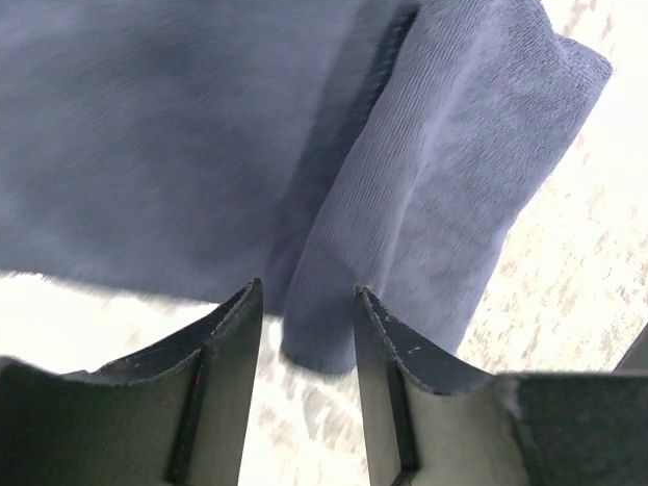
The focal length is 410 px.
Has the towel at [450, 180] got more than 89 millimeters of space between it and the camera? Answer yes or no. Yes
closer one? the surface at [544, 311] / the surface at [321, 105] surface at [321, 105]
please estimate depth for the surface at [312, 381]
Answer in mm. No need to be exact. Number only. 206
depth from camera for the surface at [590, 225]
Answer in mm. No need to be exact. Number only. 245
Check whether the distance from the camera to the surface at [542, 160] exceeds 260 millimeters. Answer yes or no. No
